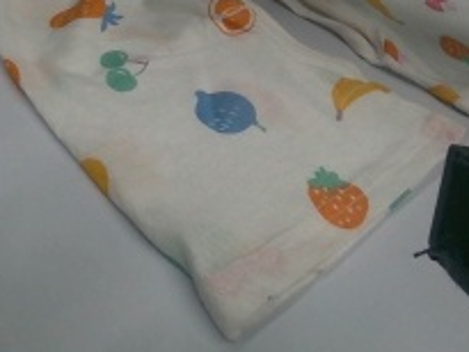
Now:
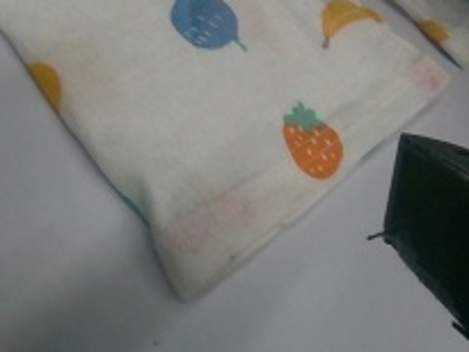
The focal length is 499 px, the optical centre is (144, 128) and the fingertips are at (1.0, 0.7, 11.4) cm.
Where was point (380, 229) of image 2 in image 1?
[425, 247]
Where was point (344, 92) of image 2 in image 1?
[363, 154]
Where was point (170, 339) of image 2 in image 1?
out of view
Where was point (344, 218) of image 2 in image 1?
[381, 262]
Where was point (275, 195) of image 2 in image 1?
[307, 245]
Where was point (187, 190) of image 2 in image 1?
[223, 246]
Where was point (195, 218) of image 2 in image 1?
[232, 267]
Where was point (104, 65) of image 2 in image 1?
[142, 154]
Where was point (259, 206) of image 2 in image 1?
[292, 256]
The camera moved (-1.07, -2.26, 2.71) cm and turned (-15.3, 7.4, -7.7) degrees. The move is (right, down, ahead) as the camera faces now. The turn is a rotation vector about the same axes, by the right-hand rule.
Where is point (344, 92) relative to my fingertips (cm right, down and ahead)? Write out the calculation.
Same point in image 1: (363, 154)
Lens distortion: small
With the camera's turn undone = (363, 154) rotated by (15.3, -7.4, 7.7) degrees = (296, 46)
Disparity in x = 296 - 344 = -48 px
Pixels from centre = 296 - 144 = 152 px
Depth = (focal length * move right - pixels from centre * move ahead) / disparity = (499 * (-1.07) - 152 * 2.71) / (-48) = (-533.93 - 411.92) / (-48) = -945.85 / (-48) = 19.7 cm
Right of the camera = (x - centre x) * depth / focal length = (344 - 144) * 19.7 / 499 = 7.9 cm
Down from the camera = (y - centre y) * depth / focal length = (92 - 128) * 19.7 / 499 = -1.4 cm
Offset = (right, down, depth) - fingertips = (7.9, -1.4, 19.7) - (1.0, 0.7, 11.4) = (6.9, -2.1, 8.3) cm
Between the fingers? no
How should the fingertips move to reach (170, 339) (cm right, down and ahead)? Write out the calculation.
Same point in image 1: out of view, so can't triangulate
Estimated depth ~ 12.7 cm
Right of the camera = (x - centre x) * depth / focal length = (170 - 144) * 12.7 / 499 = 0.7 cm
Down from the camera = (y - centre y) * depth / focal length = (339 - 128) * 12.7 / 499 = 5.4 cm
Offset = (right, down, depth) - fingertips = (0.7, 5.4, 12.7) - (1.0, 0.7, 11.4) = (-0.3, 4.7, 1.3) cm
Between the fingers? no
